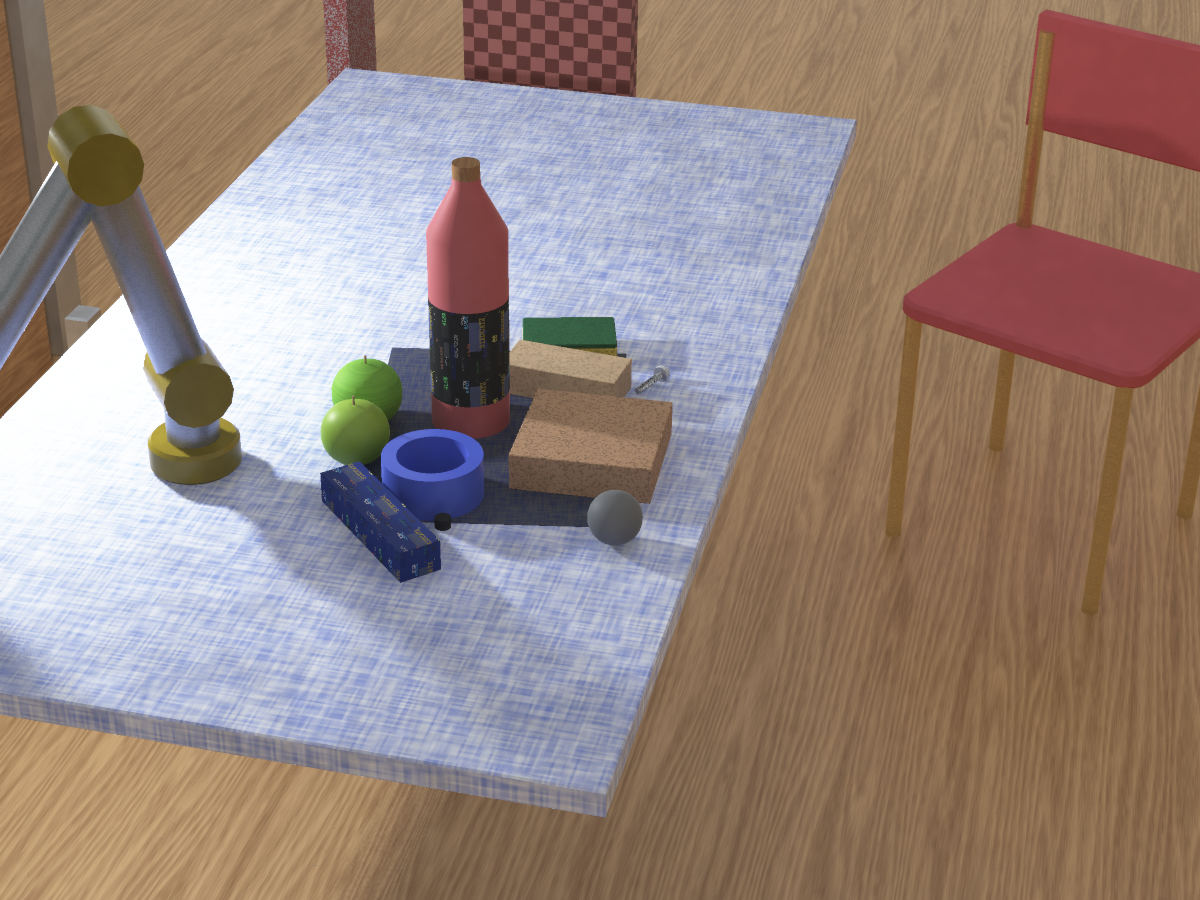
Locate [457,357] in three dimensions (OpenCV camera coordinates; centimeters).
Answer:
(-15.5, -10.0, 231.0)

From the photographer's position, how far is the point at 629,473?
2233 millimetres

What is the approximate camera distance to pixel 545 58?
11.768 ft

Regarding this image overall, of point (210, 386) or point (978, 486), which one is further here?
point (978, 486)

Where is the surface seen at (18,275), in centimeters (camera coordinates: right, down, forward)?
(-57.2, -17.2, 209.5)

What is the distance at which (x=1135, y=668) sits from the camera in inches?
134.78

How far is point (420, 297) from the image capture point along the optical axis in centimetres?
266.0

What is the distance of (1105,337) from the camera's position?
134.56 inches

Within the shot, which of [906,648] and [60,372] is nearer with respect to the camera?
[60,372]

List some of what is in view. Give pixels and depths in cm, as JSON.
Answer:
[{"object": "bolt", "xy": [658, 376], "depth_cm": 246.7}]

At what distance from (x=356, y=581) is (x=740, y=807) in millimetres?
1163

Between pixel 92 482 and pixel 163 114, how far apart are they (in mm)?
3305

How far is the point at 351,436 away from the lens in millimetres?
2264

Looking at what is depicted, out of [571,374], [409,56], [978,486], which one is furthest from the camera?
[409,56]

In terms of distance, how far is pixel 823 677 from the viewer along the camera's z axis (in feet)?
11.13

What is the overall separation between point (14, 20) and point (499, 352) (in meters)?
1.99

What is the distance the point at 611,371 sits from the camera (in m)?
2.42

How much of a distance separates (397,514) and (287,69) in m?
3.75
